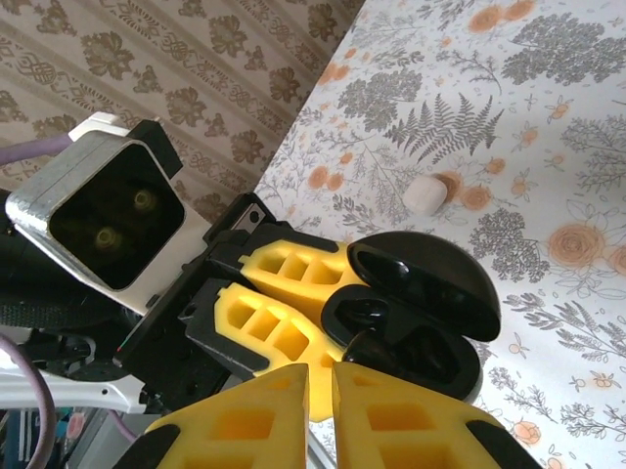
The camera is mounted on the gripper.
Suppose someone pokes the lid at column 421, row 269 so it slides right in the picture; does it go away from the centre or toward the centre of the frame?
Away from the centre

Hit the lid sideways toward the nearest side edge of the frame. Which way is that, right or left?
Right

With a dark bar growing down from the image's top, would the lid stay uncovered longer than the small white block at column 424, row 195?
Yes

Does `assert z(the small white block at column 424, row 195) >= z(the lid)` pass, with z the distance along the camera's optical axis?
Yes

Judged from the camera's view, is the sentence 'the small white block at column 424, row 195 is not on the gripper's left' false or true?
True

